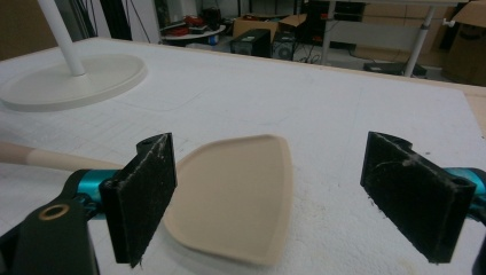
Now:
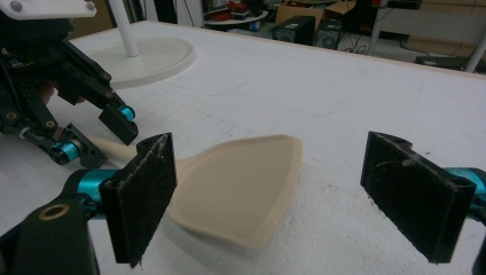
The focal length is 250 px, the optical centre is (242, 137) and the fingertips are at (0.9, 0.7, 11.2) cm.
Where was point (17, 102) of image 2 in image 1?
out of view
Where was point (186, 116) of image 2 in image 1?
[135, 134]
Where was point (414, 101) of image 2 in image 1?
[355, 104]
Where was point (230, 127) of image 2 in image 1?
[182, 142]
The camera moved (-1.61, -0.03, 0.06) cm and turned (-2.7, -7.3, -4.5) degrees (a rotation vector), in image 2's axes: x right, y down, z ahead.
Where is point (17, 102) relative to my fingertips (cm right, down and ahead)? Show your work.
In image 1: out of view, so can't triangulate
Depth ≈ 18.4 cm
Right of the camera = (x − centre x) × depth / focal length = (17 − 242) × 18.4 / 250 = -16.6 cm
Down from the camera = (y − centre y) × depth / focal length = (102 − 137) × 18.4 / 250 = -2.6 cm
From the fingertips = (right, down, depth) − fingertips = (-16.6, -2.6, 18.4) − (0.9, 0.7, 11.2) = (-17.5, -3.3, 7.2) cm
Is that point where the fingertips would close? no
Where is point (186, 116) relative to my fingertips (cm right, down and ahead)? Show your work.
In image 1: (135, 134)
Lens distortion: small
Without the rotation = (135, 134) rotated by (2.7, 7.3, 4.5) degrees = (172, 116)
Disparity in x = 172 − 186 = -14 px
Pixels from centre = 172 − 242 = -70 px
Depth = (focal length × move right − pixels from centre × move ahead) / disparity = (250 × (-1.61) − (-70) × 0.06) / (-14) = (-402.5 − (-4.2)) / (-14) = -398.3 / (-14) = 28.4 cm
Right of the camera = (x − centre x) × depth / focal length = (186 − 242) × 28.4 / 250 = -6.4 cm
Down from the camera = (y − centre y) × depth / focal length = (116 − 137) × 28.4 / 250 = -2.4 cm
From the fingertips = (right, down, depth) − fingertips = (-6.4, -2.4, 28.4) − (0.9, 0.7, 11.2) = (-7.3, -3.1, 17.2) cm
Is that point where the fingertips would close? no
